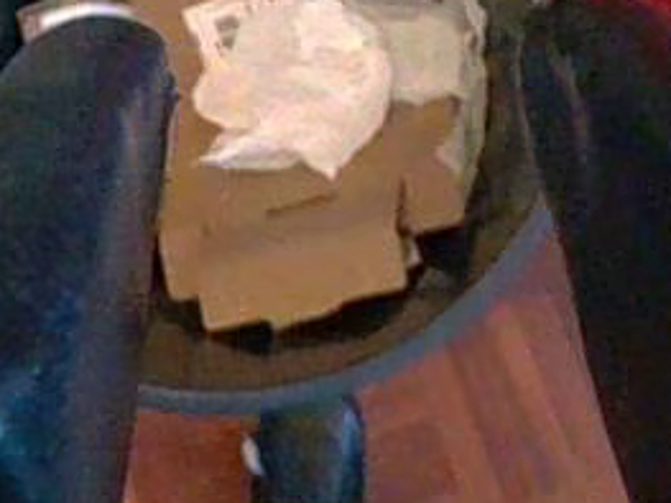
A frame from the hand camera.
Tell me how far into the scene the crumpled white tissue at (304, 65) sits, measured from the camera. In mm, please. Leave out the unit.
450
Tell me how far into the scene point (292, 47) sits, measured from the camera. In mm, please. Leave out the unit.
450
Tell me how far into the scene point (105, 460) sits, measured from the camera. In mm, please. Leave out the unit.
71
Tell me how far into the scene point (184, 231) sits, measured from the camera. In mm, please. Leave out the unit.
471
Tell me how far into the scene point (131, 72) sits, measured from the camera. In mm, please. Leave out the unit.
83
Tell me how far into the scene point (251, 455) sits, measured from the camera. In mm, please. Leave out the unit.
611
